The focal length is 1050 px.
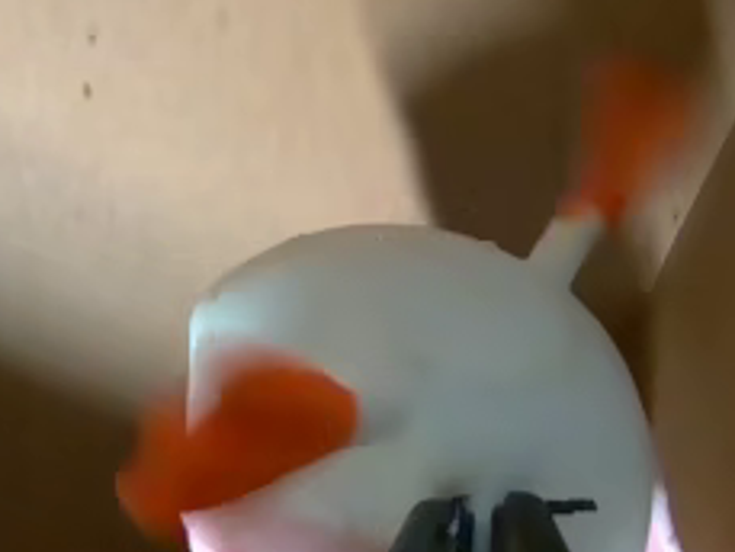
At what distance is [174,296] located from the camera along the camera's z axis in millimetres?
188

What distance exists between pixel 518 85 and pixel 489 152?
0.51 inches

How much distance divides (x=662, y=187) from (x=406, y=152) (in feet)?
0.15

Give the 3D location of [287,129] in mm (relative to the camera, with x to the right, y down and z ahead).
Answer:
(-13, -25, 181)

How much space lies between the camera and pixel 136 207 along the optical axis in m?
0.18

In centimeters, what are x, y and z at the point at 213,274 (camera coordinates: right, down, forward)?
(-2.6, -0.1, 18.7)

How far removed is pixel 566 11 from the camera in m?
0.18

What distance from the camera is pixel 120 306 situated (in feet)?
0.62

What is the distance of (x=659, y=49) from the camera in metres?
0.18

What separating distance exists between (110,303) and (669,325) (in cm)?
9.8

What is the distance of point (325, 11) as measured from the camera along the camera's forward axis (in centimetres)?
17.5

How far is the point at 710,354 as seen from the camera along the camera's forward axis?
0.17 metres

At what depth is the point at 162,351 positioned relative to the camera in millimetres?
191

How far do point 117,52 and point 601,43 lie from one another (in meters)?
0.08

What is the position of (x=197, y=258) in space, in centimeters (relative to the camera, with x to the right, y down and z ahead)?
(-2.9, -0.3, 18.6)

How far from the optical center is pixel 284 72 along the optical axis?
0.585ft
